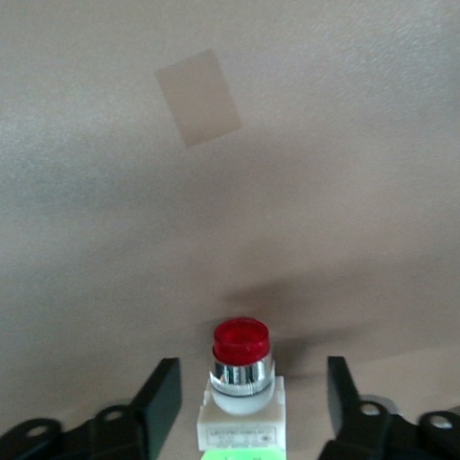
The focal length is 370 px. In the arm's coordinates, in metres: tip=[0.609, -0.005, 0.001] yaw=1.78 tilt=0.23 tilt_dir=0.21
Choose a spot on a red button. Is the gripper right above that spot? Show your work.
Red button: pixel (241, 344)
Where the gripper would land: (254, 374)
Error right in the image ~ -0.004 m
Error up in the image ~ 0.021 m
Image right, in the arm's axes = (cos(yaw), sin(yaw)) = (cos(1.78), sin(1.78)) = (-0.208, 0.978)
Image up, in the arm's axes = (-sin(yaw), cos(yaw)) = (-0.978, -0.208)
Move = error right * image right + error up * image up = -0.004 * (-0.208, 0.978) + 0.021 * (-0.978, -0.208) = (-0.020, -0.008) m
Goal = tip + move = (0.609, -0.005) + (-0.020, -0.008) = (0.589, -0.013) m
Distance to move = sqrt((-0.020)**2 + (-0.008)**2) = 0.022 m
Lined up (within 0.02 m)? 0.022 >= 0.02, so no
